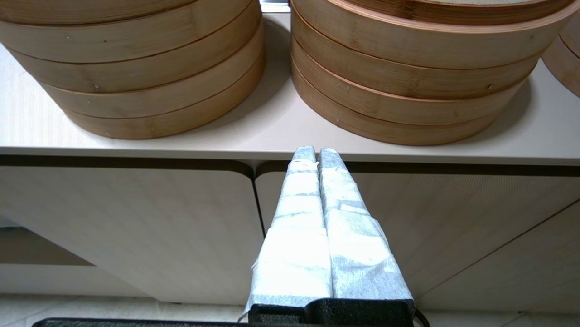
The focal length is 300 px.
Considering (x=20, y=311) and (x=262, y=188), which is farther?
(x=20, y=311)

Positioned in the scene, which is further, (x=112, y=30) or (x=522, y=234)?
(x=522, y=234)

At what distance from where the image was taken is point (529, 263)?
637 millimetres

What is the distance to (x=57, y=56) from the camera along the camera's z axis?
0.246 meters

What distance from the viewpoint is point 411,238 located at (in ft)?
1.737

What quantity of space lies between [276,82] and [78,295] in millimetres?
1431

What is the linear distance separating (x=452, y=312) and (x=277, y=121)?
131.9 cm

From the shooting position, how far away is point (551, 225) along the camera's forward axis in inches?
18.11

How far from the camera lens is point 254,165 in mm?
361

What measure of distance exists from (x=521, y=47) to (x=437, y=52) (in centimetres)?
6.9

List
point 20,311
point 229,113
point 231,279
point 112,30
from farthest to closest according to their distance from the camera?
point 20,311 > point 231,279 > point 229,113 > point 112,30

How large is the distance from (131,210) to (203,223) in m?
0.115

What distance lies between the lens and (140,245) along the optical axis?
61.7cm

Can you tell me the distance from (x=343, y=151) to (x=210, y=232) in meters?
0.327

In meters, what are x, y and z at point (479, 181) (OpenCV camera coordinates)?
(0.231, 0.016, 0.356)

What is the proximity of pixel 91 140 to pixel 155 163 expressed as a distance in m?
0.074

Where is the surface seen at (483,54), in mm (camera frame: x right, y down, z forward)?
(153, -90, 230)

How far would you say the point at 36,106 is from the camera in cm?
37.0

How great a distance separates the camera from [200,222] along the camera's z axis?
1.634ft

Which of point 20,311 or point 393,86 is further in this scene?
point 20,311

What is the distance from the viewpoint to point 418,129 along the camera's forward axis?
302mm

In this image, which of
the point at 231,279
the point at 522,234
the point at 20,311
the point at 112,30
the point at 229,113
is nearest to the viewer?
the point at 112,30

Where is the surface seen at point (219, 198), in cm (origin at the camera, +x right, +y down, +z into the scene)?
(-10.2, 4.3, 42.0)
